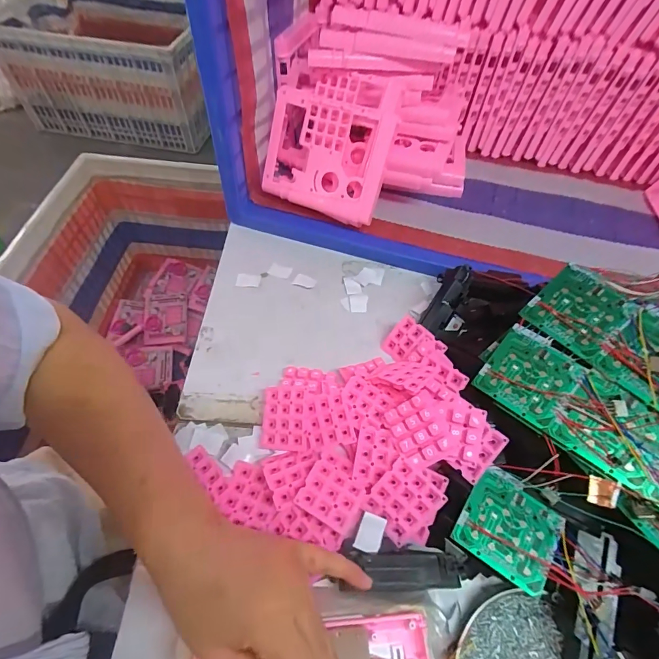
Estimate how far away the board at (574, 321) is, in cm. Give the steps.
Endpoints: (531, 299), (605, 355)
Actual size: about 8.5 cm
Size in pixels = sqrt((605 - 531)^2 + (355 - 299)^2) = 93 px
Focal length: about 380 px
Distance from the camera = focal length * actual size / size in pixels = 380 * 8.5 / 93 = 34.7 cm
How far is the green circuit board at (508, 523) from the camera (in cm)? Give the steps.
Endpoints: (468, 497), (553, 557)
Actual size: about 8.6 cm
Size in pixels = sqrt((553 - 468)^2 + (557 - 497)^2) = 104 px
Distance from the camera = focal length * actual size / size in pixels = 380 * 8.6 / 104 = 31.4 cm
